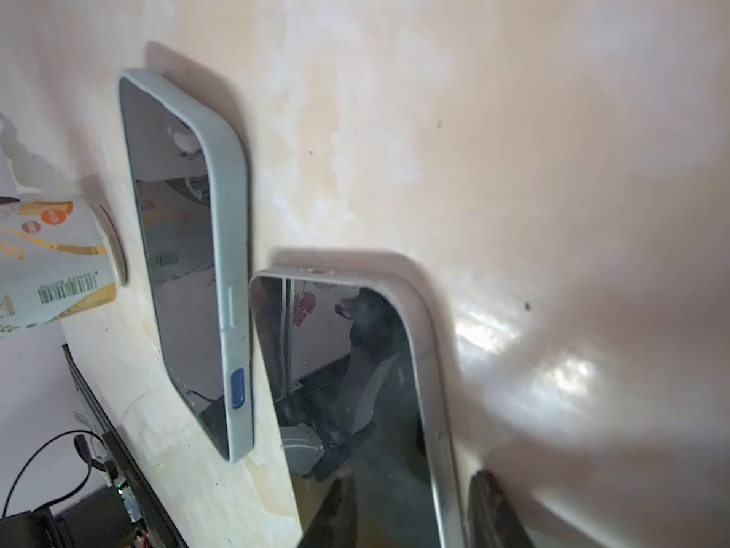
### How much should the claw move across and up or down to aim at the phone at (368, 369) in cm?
1.0cm left, 1.7cm up

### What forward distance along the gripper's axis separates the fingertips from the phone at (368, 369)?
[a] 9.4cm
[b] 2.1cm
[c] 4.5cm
b

